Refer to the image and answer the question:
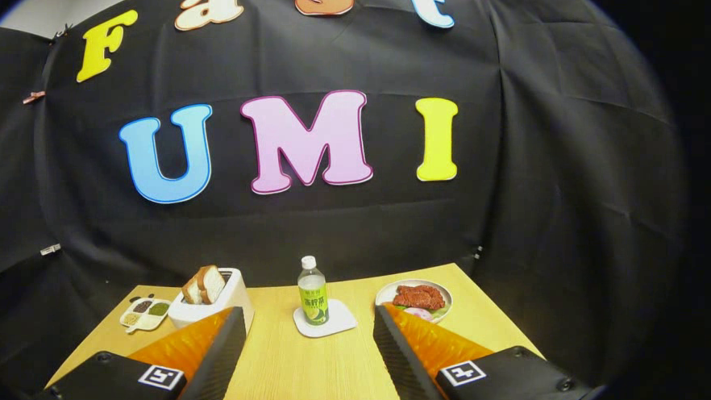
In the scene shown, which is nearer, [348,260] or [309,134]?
[309,134]

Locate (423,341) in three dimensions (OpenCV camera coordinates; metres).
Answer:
(0.034, 0.073, 0.102)

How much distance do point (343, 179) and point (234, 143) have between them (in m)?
0.353

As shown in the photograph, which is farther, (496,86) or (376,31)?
(496,86)

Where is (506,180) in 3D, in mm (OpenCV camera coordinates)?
(590, -91, 904)

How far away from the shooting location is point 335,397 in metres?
0.346

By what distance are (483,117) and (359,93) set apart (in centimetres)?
48.1

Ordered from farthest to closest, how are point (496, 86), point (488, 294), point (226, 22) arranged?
point (488, 294) → point (496, 86) → point (226, 22)

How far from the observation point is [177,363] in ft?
0.215

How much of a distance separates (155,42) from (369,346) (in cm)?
122.1

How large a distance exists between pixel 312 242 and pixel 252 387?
1.770 ft

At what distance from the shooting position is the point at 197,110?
0.649 m

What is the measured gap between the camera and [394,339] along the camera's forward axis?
106mm

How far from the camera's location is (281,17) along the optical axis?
641mm

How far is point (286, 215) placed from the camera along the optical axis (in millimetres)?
788

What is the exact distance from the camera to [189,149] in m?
0.672

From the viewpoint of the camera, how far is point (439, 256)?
0.948 meters

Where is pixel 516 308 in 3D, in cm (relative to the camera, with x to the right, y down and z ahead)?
(67.0, 47.4, 82.9)

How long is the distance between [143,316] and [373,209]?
0.827 m

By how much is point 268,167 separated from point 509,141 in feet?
2.876

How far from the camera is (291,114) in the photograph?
720 mm

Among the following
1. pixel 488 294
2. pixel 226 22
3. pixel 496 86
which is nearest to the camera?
pixel 226 22
